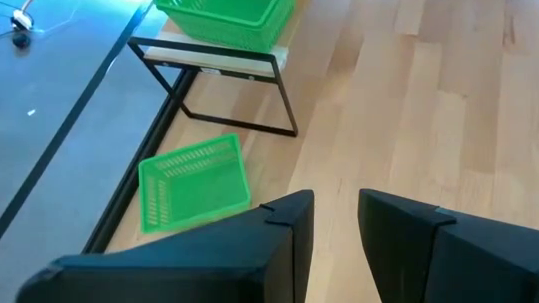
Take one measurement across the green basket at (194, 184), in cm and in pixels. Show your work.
Actual span ≈ 15.5 cm
Opposite edges: (141, 202), (244, 170)
Span in pixels = √((244 - 141)² + (202 - 170)²) = 108 px
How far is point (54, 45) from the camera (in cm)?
216.8
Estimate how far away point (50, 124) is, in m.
1.820
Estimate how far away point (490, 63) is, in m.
0.548
